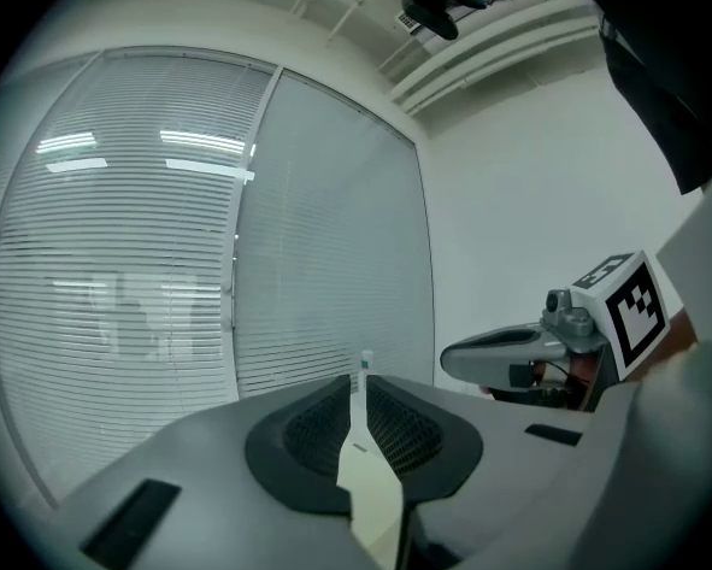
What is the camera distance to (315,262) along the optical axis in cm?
67.5

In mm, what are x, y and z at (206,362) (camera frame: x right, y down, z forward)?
(-436, 222, 416)

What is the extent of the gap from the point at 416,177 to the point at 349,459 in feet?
5.030

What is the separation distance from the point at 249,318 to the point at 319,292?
0.862 feet

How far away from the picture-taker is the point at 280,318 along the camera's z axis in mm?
575

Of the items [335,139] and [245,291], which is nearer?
[245,291]

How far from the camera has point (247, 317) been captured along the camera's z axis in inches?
20.17

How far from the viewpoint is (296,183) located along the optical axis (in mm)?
654

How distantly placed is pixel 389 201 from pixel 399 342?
78.1 cm

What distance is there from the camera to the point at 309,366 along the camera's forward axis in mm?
613

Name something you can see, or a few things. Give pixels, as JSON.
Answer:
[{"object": "board", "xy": [371, 498]}]

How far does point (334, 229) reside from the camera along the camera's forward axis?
2.427ft

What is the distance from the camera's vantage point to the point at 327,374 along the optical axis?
2.139ft

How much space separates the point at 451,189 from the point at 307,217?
1.031m

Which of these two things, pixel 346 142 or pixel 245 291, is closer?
pixel 245 291

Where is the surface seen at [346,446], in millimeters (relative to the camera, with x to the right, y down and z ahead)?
(-22, 351, 314)

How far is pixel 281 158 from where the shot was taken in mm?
618

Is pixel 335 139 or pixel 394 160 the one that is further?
pixel 394 160
